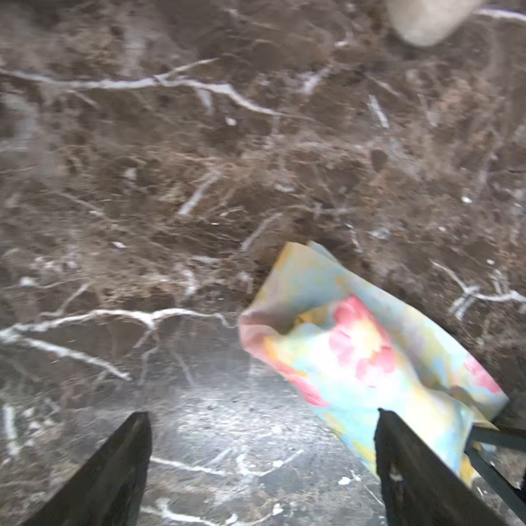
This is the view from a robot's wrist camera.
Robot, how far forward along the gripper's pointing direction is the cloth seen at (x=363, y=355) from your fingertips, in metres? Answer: 0.062 m
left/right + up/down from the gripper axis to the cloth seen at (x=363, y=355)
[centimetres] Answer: right: 5.6 cm, down: 2.9 cm
